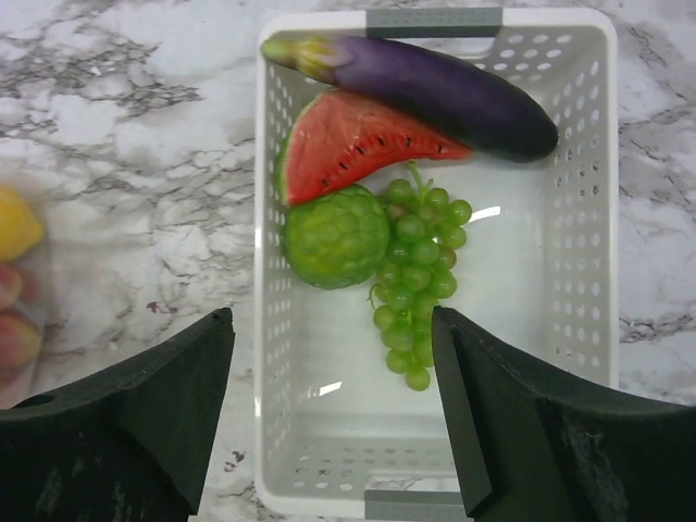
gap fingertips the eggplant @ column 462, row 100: 17.7 centimetres
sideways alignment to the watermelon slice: right 0.3 centimetres
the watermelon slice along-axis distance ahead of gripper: 15.9 centimetres
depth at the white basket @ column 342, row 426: 32.8 centimetres
